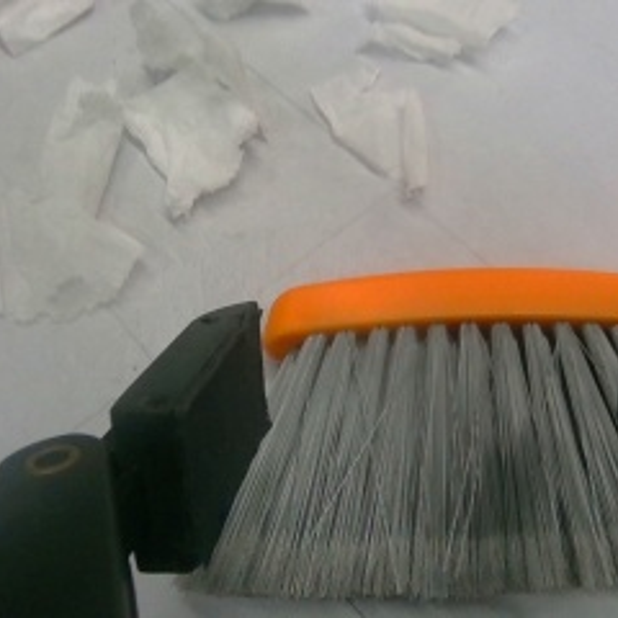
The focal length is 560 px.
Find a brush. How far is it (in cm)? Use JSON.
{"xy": [441, 485], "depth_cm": 12.6}
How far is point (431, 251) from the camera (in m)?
0.175
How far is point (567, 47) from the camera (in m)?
0.218
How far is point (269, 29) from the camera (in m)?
0.220
